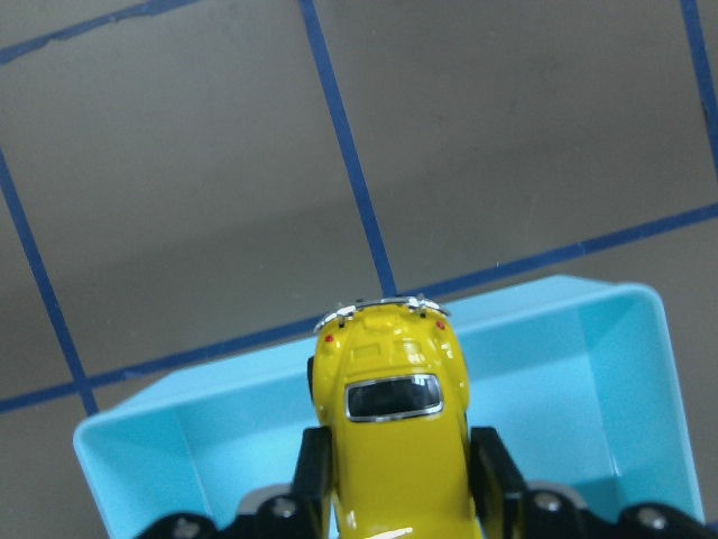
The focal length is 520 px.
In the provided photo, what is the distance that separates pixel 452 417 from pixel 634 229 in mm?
273

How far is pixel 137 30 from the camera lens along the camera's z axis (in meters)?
0.350

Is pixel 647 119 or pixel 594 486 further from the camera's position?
pixel 594 486

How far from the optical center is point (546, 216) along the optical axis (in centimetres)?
35.5

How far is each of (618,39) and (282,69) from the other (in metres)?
0.222

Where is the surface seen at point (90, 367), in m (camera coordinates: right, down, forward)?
(-0.205, 0.076, 0.385)

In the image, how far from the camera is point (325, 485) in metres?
0.130

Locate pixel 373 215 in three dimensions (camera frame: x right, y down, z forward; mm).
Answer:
(5, -35, 360)

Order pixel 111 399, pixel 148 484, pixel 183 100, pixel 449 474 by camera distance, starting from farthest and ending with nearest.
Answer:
1. pixel 111 399
2. pixel 183 100
3. pixel 148 484
4. pixel 449 474

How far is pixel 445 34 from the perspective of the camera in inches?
13.45

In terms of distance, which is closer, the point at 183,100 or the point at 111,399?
the point at 183,100

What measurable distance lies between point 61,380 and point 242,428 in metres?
0.142

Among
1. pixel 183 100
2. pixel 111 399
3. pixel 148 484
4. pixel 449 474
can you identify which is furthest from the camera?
pixel 111 399

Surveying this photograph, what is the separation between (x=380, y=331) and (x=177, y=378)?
0.240 m

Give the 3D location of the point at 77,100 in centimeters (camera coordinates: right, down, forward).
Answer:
(-20.0, -11.5, 35.8)

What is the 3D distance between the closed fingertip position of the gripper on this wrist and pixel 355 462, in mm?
25

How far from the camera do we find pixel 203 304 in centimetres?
37.4

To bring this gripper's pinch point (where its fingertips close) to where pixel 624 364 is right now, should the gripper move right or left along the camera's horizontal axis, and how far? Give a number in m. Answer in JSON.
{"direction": "right", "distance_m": 0.146}

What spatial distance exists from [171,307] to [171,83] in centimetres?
15.6

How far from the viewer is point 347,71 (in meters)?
0.348

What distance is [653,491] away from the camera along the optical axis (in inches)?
12.94

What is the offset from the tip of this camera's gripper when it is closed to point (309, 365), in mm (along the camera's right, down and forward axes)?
(-29, -28, 6)

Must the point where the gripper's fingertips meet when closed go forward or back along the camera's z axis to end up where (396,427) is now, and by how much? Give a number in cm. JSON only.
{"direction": "back", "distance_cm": 2.1}

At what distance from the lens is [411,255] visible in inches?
14.27

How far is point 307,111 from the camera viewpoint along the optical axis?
1.157 feet

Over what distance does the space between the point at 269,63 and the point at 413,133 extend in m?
0.108
